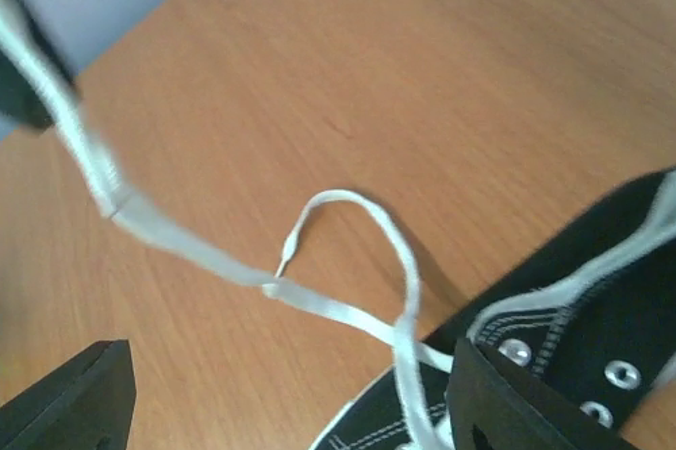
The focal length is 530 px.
**Imagine arms parked at each side of the frame. Which arm, right or left, would need to stretch more to reach the metal eyelet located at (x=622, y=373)?
A: left
B: right**
A

**Is the shoe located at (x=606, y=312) lost if only the right half of the frame is kept?
A: no
B: yes**
A

**Annotating this image, I draw a line starting at the gripper and ending at the shoe. Does it head right or left?
A: left
B: right**
B

